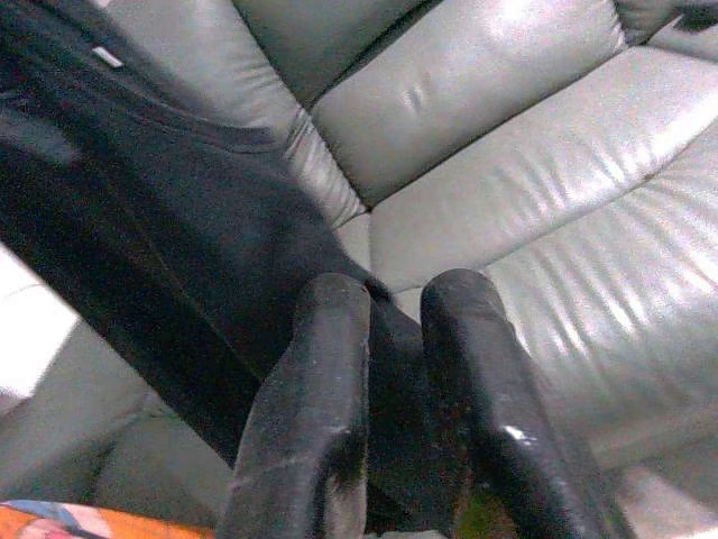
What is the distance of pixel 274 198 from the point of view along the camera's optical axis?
12.5 cm

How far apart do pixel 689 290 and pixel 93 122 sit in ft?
1.50

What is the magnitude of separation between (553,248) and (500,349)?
19.20 inches

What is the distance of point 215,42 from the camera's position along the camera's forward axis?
2.668 feet

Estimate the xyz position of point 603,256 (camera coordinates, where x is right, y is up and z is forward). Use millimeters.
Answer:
(245, 12, 462)

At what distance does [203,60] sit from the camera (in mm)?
810

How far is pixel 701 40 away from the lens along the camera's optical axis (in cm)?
62.0

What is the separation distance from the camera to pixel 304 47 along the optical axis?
83.5cm

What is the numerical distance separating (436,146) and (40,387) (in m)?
0.82

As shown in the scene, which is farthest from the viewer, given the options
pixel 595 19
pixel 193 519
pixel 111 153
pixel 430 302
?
pixel 595 19

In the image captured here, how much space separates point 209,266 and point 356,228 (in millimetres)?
733

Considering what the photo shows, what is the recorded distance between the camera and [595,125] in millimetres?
619

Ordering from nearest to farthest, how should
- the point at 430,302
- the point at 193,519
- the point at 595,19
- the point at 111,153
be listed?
the point at 430,302 → the point at 111,153 → the point at 193,519 → the point at 595,19

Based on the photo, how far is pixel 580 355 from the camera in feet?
1.38

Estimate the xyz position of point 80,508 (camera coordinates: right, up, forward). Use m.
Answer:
(-0.291, -0.246, 0.461)

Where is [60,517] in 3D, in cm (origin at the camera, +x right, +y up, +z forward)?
(-29.9, -24.4, 44.3)

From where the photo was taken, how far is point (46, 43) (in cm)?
12.5

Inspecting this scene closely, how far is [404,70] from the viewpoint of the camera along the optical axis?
2.648ft

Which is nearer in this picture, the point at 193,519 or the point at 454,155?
the point at 193,519

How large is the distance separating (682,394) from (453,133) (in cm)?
53.8

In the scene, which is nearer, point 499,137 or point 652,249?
point 652,249

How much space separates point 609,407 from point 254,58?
0.80 metres

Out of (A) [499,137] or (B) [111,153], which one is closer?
(B) [111,153]
